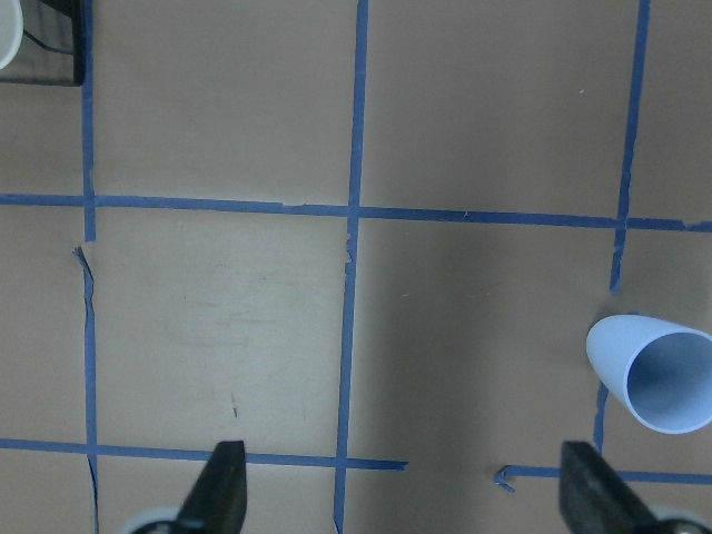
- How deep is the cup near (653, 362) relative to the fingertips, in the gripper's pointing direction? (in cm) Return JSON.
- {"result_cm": 29.3}
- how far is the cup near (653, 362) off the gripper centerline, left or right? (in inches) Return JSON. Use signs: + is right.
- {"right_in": 9.7}
